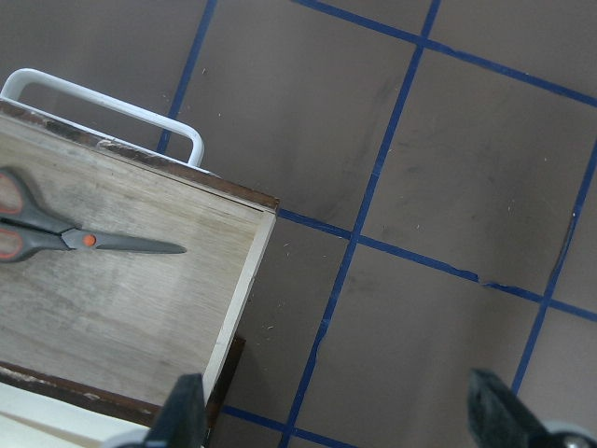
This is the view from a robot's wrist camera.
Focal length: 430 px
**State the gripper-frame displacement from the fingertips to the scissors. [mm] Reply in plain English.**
The three-part move needed to put the fingertips on the scissors is 242 millimeters to the left, 32 millimeters up and 207 millimeters forward.

